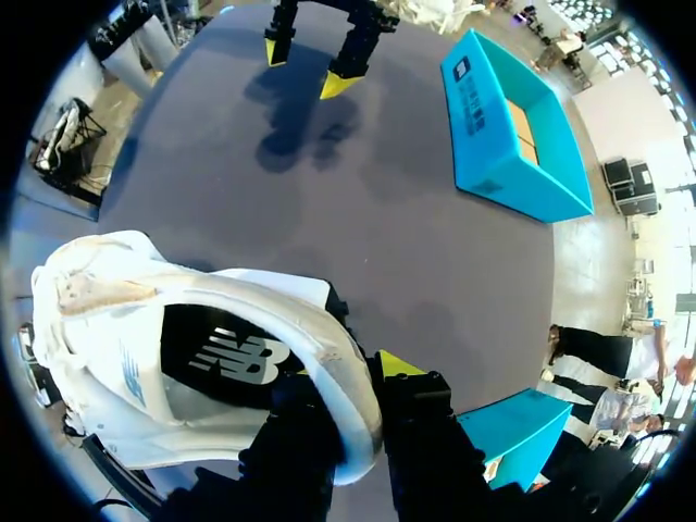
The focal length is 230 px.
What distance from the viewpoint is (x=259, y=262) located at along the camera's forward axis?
0.885ft

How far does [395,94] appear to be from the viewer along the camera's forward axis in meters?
0.328

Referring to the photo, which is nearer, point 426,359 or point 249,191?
point 249,191

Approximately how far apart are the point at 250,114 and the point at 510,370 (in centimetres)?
67.2

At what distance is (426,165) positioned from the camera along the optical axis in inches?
13.14

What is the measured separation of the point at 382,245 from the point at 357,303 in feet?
0.282

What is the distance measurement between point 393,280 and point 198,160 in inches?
13.41

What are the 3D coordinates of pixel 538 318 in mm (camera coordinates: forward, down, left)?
(400, 115, -399)

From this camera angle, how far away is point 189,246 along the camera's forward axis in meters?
0.244

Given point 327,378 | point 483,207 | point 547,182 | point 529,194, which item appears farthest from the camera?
point 483,207

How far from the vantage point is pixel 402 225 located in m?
0.319

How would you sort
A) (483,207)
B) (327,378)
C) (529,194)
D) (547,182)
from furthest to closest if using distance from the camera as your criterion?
(483,207) → (529,194) → (547,182) → (327,378)

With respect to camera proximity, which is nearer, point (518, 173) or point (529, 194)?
point (518, 173)

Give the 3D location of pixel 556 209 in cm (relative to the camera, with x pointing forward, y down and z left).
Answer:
(32.2, -11.5, -38.0)

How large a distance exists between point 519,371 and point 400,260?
384mm

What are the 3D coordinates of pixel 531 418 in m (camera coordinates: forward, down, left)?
(0.270, 0.282, -0.314)

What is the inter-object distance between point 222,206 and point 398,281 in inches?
10.40

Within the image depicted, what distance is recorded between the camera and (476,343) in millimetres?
347

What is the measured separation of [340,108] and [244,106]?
0.526 ft

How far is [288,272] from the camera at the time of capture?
0.915 feet

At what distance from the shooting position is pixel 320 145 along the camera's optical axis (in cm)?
29.3

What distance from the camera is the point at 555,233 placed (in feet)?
1.425

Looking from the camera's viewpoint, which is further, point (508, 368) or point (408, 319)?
point (508, 368)
